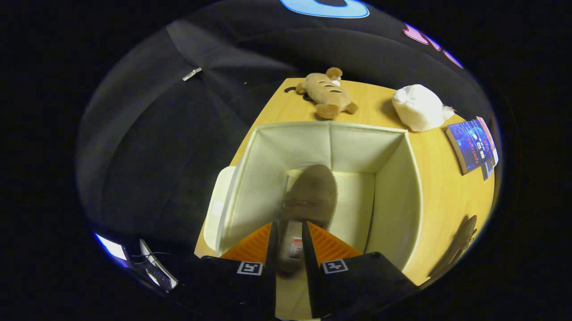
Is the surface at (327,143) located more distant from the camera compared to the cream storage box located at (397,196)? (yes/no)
yes
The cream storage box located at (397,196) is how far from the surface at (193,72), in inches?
35.1
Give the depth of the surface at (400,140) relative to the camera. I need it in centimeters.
14.4
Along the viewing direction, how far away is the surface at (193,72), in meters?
0.446
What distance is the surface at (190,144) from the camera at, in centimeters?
59.5
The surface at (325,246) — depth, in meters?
0.091
